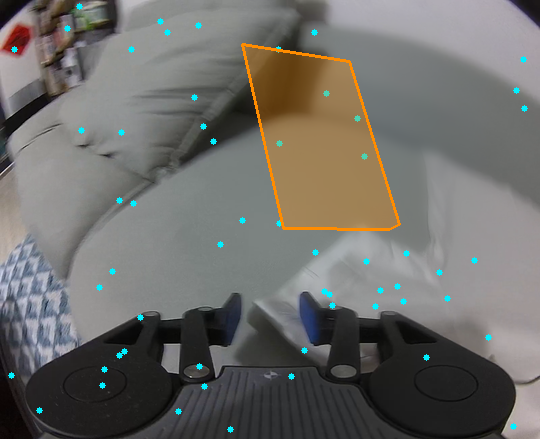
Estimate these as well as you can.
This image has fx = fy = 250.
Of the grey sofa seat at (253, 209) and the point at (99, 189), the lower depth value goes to the grey sofa seat at (253, 209).
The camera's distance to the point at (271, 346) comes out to 18.2 cm.
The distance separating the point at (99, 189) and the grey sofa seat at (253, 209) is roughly 29.8 cm.
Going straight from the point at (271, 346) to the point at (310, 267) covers 8.1 cm.
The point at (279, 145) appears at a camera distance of 44.0 cm.
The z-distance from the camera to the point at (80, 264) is 24.5 cm.
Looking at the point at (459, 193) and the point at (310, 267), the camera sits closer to the point at (310, 267).
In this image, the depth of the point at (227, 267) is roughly 24.3 cm.
